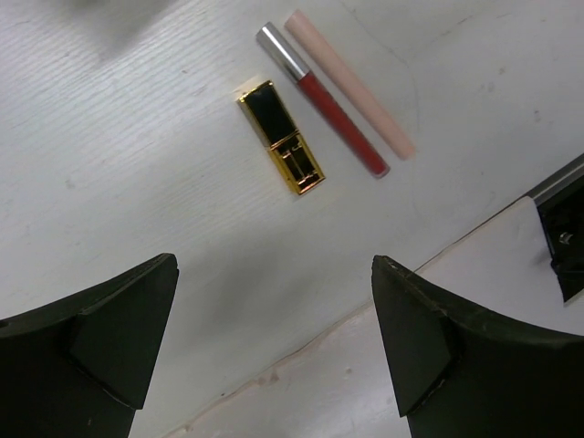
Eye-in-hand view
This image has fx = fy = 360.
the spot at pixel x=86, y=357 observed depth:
8.4 centimeters
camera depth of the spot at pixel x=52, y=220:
23.0 centimeters
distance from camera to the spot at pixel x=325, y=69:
24.7 centimeters
